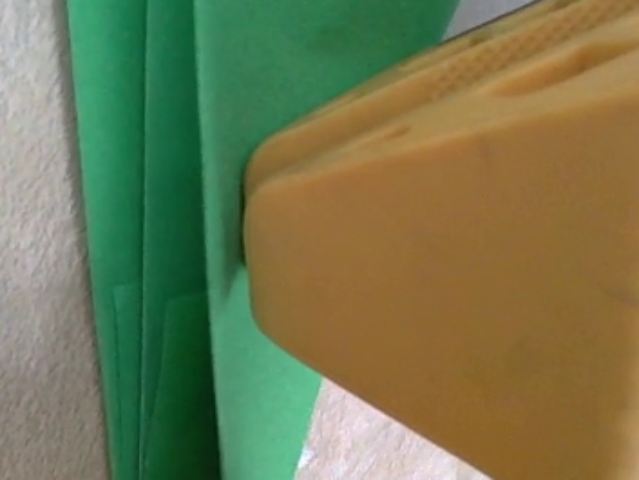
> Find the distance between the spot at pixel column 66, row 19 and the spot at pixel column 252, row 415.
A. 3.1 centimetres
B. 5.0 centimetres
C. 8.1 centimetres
B
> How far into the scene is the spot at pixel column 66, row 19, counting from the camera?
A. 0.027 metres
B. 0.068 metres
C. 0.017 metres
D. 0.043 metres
B
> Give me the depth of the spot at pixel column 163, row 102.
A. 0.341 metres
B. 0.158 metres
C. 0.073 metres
C
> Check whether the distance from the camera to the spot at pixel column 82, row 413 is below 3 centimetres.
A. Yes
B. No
B
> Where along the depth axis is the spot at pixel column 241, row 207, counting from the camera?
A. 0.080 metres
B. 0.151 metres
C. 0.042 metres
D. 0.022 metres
A
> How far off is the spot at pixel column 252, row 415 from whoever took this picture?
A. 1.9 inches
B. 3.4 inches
B
